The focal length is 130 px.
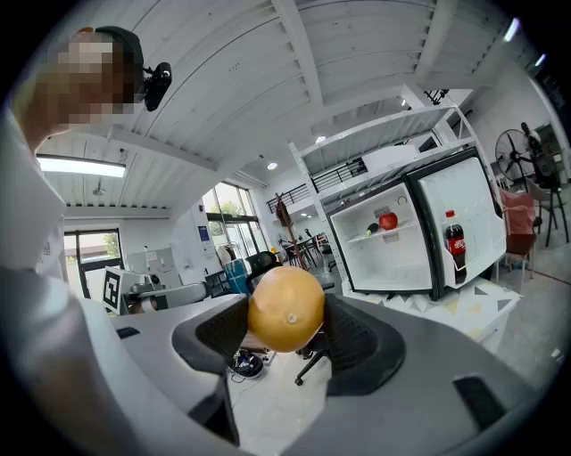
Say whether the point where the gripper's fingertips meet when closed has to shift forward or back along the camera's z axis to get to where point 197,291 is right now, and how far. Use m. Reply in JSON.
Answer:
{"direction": "forward", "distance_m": 0.048}

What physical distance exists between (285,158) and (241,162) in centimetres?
423.5

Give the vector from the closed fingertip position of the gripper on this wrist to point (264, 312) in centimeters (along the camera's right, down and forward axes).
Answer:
(-0.7, 0.3, -2.6)

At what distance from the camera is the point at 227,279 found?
119.05 inches

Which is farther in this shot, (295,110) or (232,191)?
(232,191)

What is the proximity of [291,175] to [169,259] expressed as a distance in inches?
238.95

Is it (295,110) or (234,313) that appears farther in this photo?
(295,110)

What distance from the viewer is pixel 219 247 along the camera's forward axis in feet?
12.629

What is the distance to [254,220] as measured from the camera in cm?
632.6

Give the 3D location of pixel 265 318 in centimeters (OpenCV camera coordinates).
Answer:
(-1.3, 6.0, 7.9)

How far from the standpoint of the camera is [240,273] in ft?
9.389

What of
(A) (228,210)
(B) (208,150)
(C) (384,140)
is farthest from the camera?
(A) (228,210)

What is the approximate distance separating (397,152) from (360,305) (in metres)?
5.064

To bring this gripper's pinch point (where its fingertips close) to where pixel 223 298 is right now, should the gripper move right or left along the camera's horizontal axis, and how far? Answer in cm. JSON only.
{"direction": "left", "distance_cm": 3.5}

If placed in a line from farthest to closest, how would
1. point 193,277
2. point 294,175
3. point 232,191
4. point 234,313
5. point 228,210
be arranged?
1. point 294,175
2. point 232,191
3. point 228,210
4. point 193,277
5. point 234,313

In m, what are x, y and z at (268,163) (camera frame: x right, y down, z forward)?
(-0.743, -2.846, 5.559)

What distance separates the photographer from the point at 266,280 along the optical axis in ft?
0.312

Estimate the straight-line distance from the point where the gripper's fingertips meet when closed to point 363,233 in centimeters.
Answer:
78.3

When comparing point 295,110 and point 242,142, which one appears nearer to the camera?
point 295,110

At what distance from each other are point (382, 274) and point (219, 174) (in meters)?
2.530

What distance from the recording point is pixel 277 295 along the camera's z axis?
0.270 feet

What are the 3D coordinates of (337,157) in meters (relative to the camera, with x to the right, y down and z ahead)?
(0.565, -0.775, 1.317)

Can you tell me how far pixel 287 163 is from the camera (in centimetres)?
612.1

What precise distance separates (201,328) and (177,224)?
3799 millimetres

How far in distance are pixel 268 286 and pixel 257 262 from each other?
1.124m

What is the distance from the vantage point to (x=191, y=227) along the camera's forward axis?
314.3 cm

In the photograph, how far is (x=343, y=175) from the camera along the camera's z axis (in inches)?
235.47
